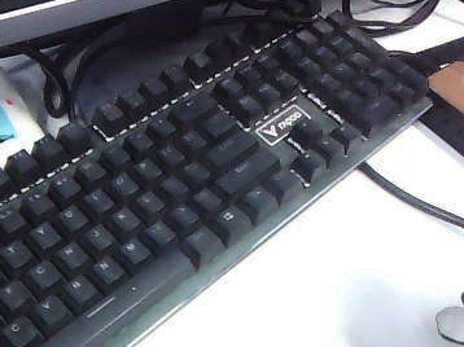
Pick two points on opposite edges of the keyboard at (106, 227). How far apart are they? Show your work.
Real span: about 13.1 cm
Opposite edges: (55, 136), (159, 322)
Apparent span = sqrt((159 - 55)^2 + (322 - 136)^2) = 213 px
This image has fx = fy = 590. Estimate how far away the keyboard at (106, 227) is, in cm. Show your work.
Distance = focal length * real span / apparent span = 590 * 13.1 / 213 = 36.3 cm
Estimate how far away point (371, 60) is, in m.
0.439
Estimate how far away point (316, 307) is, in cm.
36.4
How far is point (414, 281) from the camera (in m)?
0.382
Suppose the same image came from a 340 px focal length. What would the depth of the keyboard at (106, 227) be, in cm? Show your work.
Distance = focal length * real span / apparent span = 340 * 13.1 / 213 = 20.9 cm
